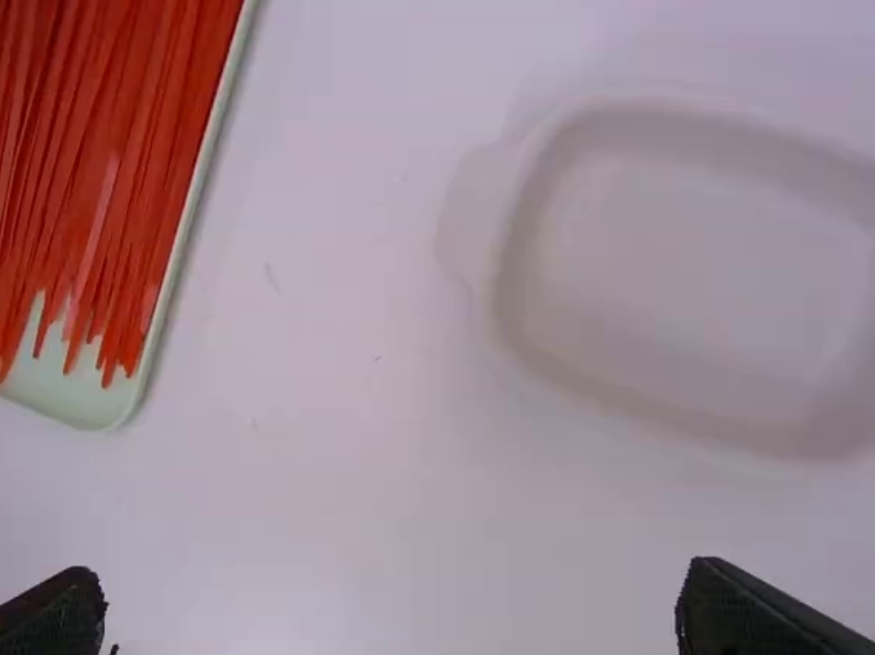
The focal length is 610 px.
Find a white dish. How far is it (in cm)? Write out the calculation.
Position in the image: (662, 254)
Edge pixels: (633, 410), (720, 101)
Apparent size = √((720 - 633)² + (410 - 101)²) = 321 px
Real size ≈ 14.1 cm
Depth = focal length × real size / apparent size = 610 × 14.1 / 321 = 26.8 cm
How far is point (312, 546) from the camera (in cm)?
33.5
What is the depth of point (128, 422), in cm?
34.9
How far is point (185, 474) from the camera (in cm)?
34.6
